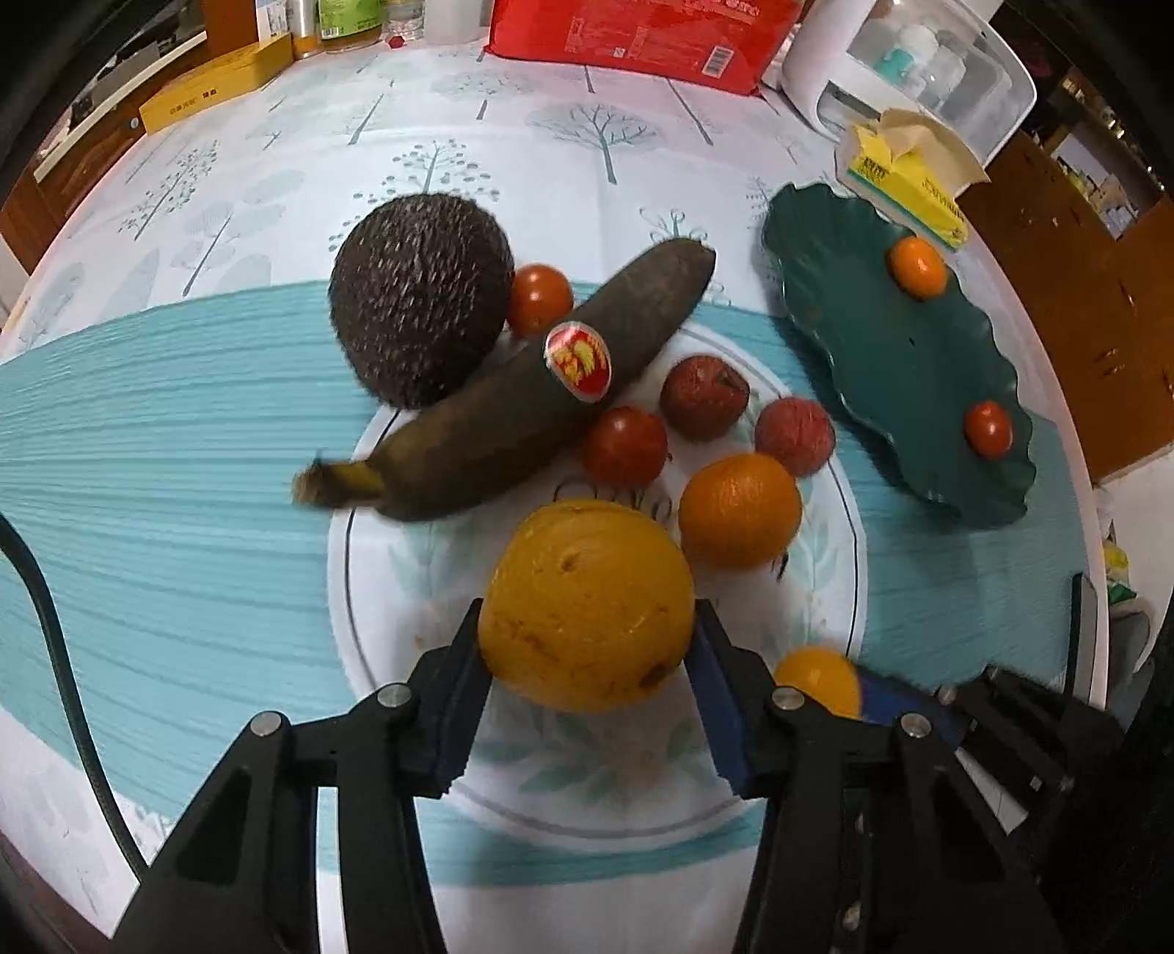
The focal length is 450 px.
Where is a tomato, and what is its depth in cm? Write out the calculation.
Position in the image: (625, 448)
Opposite edges: (619, 485), (630, 406)
Size in the image = √((630 - 619)² + (485 - 406)²) = 80 px
Actual size ≈ 2.4 cm
Distance from the camera = focal length × actual size / size in the image = 450 × 2.4 / 80 = 13.5 cm
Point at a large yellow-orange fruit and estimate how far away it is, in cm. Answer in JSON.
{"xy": [585, 624], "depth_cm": 8.9}
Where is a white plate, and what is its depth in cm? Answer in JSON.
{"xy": [629, 776], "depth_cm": 12.4}
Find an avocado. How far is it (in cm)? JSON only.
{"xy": [422, 276], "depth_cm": 10.5}
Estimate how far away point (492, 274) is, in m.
0.118
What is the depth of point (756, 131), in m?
0.280
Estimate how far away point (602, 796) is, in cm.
12.0
